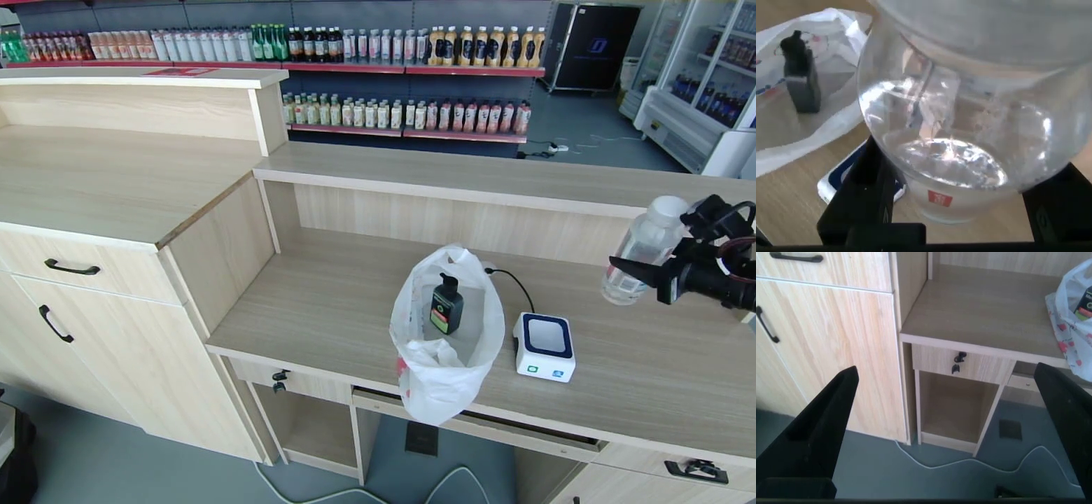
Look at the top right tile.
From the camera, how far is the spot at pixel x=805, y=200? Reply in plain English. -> The camera is separated from the spot at pixel x=805, y=200 by 35 centimeters.
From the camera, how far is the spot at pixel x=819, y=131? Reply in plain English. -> The camera is separated from the spot at pixel x=819, y=131 by 34 centimeters.
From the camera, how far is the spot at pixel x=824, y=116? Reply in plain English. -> The camera is separated from the spot at pixel x=824, y=116 by 41 centimeters.
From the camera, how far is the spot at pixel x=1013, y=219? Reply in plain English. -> The camera is separated from the spot at pixel x=1013, y=219 by 40 centimeters.
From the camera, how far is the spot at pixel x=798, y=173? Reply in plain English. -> The camera is separated from the spot at pixel x=798, y=173 by 36 centimeters.
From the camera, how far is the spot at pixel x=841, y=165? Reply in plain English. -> The camera is separated from the spot at pixel x=841, y=165 by 32 centimeters.
